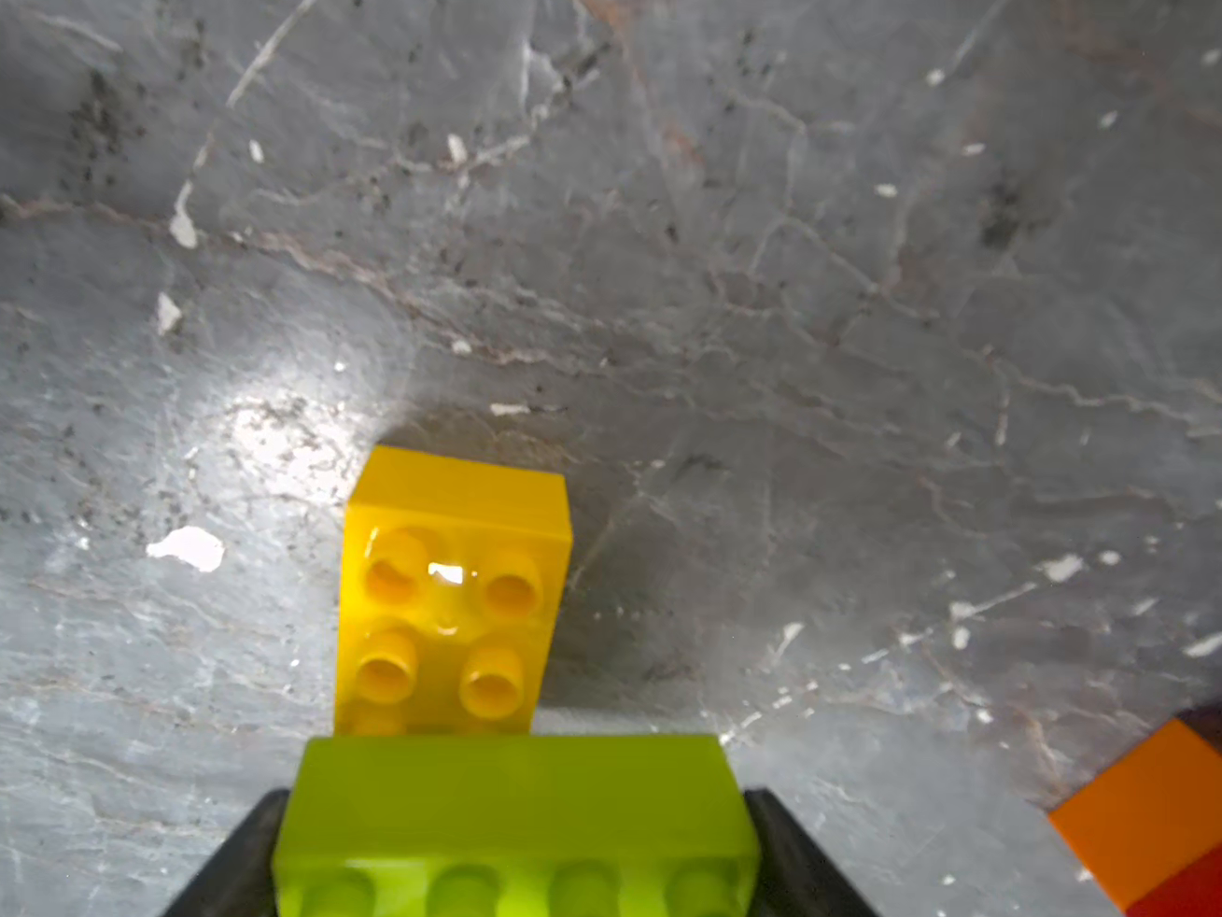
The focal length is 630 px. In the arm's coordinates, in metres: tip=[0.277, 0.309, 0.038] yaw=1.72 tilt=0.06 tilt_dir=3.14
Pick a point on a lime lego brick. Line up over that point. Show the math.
Lime lego brick: at (492, 870)
Where the gripper would land: (531, 820)
Offset right in the image ~ -0.006 m
Offset up in the image ~ 0.003 m
Image right, in the arm's axes = (cos(yaw), sin(yaw)) = (cos(1.72), sin(1.72)) = (-0.149, 0.989)
Image up, in the arm's axes = (-sin(yaw), cos(yaw)) = (-0.989, -0.149)
Move = offset right * image right + offset up * image up = -0.006 * (-0.149, 0.989) + 0.003 * (-0.989, -0.149) = (-0.002, -0.006) m
Target = tip + move = (0.277, 0.309) + (-0.002, -0.006) = (0.275, 0.303) m
Length of the move = sqrt((-0.002)**2 + (-0.006)**2) = 0.006 m
Lined up before moving (within 0.02 m)? 0.006 < 0.02, so yes
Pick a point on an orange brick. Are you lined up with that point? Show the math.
Orange brick: at (1170, 800)
Where the gripper would land: (531, 820)
Offset right in the image ~ 0.124 m
Offset up in the image ~ -0.020 m (measured parallel to the ground, though from here the point appears above the landing spot)
Image right, in the arm's axes = (cos(yaw), sin(yaw)) = (cos(1.72), sin(1.72)) = (-0.149, 0.989)
Image up, in the arm's axes = (-sin(yaw), cos(yaw)) = (-0.989, -0.149)
Move = offset right * image right + offset up * image up = 0.124 * (-0.149, 0.989) + (-0.020) * (-0.989, -0.149) = (0.001, 0.126) m
Target = tip + move = (0.277, 0.309) + (0.001, 0.126) = (0.278, 0.435) m
Length of the move = sqrt(0.001**2 + 0.126**2) = 0.126 m
Lined up (within 0.02 m)? 0.126 >= 0.02, so no
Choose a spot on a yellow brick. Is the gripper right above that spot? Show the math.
Yellow brick: at (455, 559)
Where the gripper would land: (531, 820)
Offset right in the image ~ -0.012 m
Offset up in the image ~ 0.035 m
Image right, in the arm's axes = (cos(yaw), sin(yaw)) = (cos(1.72), sin(1.72)) = (-0.149, 0.989)
Image up, in the arm's axes = (-sin(yaw), cos(yaw)) = (-0.989, -0.149)
Move = offset right * image right + offset up * image up = -0.012 * (-0.149, 0.989) + 0.035 * (-0.989, -0.149) = (-0.033, -0.017) m
Target = tip + move = (0.277, 0.309) + (-0.033, -0.017) = (0.244, 0.292) m
Length of the move = sqrt((-0.033)**2 + (-0.017)**2) = 0.037 m
Lined up (within 0.02 m)? 0.037 >= 0.02, so no
